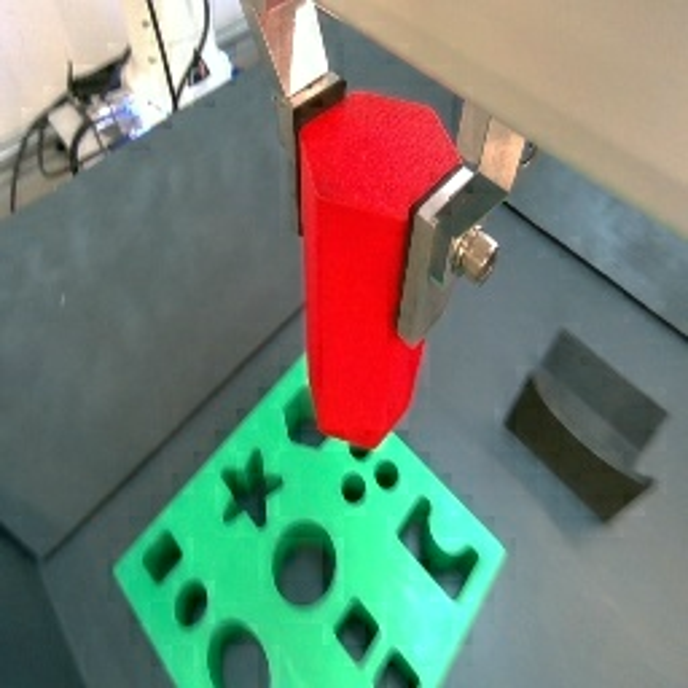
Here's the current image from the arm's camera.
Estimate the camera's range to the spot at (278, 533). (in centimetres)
about 35 centimetres
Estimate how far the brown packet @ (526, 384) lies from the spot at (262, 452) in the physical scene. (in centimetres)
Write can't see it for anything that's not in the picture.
can't see it
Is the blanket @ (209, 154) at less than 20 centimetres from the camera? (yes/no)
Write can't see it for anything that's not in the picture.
can't see it
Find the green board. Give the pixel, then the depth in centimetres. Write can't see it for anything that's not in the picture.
(313, 579), 38 centimetres
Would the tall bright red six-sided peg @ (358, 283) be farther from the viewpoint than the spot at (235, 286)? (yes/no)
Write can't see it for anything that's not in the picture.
no
